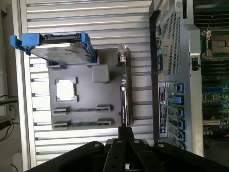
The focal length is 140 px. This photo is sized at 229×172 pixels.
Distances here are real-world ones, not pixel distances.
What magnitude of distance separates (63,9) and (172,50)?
30.5cm

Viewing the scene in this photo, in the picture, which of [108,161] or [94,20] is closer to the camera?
[108,161]

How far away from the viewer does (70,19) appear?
14.87 inches

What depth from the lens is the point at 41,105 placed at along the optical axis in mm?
378

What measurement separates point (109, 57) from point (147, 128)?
21.4cm

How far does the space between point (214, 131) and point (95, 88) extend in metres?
0.323

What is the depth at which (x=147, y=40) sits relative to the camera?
377 mm

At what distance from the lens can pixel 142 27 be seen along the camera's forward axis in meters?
0.377

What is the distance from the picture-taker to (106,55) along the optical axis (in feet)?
1.213

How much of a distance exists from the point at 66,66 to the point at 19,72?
13.2 centimetres

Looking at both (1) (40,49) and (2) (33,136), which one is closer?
(1) (40,49)

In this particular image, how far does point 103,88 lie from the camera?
1.212 ft

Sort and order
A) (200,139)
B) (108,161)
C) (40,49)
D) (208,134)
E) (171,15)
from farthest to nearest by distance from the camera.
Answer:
1. (208,134)
2. (171,15)
3. (40,49)
4. (200,139)
5. (108,161)

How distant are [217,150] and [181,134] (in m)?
0.132

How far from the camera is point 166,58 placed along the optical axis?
0.297 metres

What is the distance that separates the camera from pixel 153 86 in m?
0.361

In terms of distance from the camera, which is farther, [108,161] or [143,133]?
[143,133]

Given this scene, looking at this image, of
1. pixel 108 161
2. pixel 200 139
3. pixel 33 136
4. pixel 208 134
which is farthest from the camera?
pixel 33 136

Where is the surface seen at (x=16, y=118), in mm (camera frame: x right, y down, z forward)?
(-893, 277, 1269)

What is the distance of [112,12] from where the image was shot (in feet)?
1.238

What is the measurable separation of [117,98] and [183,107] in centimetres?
17.4

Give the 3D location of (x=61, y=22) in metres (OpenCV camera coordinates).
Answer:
(-0.143, -0.175, 0.378)

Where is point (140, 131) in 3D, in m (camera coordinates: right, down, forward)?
(0.070, 0.120, 0.380)
